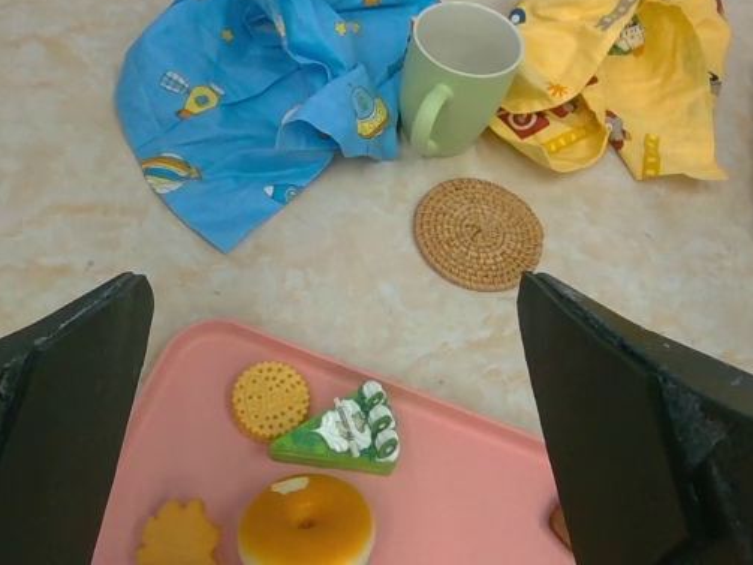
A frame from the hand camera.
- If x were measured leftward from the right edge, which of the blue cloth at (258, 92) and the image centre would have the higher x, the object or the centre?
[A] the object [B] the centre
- A
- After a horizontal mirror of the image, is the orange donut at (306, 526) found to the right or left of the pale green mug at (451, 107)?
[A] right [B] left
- A
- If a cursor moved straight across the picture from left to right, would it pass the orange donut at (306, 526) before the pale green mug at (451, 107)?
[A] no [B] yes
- B
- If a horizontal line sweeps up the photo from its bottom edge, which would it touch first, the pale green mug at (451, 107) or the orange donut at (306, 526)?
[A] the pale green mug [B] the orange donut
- B
